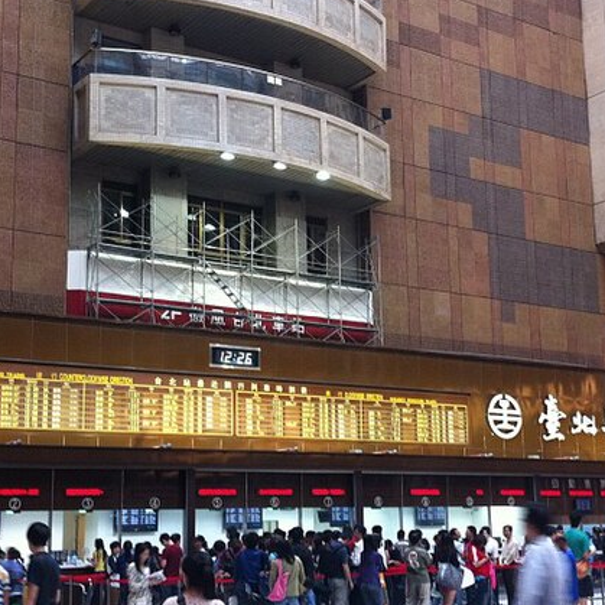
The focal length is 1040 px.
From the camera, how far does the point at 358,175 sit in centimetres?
2270

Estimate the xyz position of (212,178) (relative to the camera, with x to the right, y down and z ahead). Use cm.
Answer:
(-195, -271, 2274)

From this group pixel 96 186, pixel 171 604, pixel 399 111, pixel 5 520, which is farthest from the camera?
pixel 399 111

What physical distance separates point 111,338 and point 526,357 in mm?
11386

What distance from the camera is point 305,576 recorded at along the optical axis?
14.0 metres

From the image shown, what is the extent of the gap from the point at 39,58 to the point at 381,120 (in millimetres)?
8018

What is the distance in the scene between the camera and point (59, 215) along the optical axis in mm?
19924

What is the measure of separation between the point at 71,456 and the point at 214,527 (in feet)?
11.8

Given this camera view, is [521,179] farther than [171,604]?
Yes

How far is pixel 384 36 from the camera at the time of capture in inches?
964

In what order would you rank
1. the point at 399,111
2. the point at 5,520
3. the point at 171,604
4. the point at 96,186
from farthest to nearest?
the point at 399,111 → the point at 96,186 → the point at 5,520 → the point at 171,604

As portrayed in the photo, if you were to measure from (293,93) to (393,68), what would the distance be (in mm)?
4480

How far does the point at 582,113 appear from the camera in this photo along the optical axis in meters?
29.6

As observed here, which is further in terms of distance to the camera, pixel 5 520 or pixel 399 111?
pixel 399 111

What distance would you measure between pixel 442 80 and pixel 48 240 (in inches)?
455

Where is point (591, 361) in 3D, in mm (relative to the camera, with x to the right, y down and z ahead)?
(7754, 1588, 27573)

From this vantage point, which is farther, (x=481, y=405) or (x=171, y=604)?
(x=481, y=405)

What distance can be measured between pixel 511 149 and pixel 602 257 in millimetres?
4272

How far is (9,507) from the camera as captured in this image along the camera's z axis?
720 inches

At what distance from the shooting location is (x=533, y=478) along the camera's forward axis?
25.4 meters

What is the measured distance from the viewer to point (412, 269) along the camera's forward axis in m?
24.5

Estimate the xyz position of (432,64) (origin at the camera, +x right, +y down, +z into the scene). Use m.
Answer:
(3.29, -6.02, 26.22)

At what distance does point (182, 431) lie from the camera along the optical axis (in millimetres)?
19648
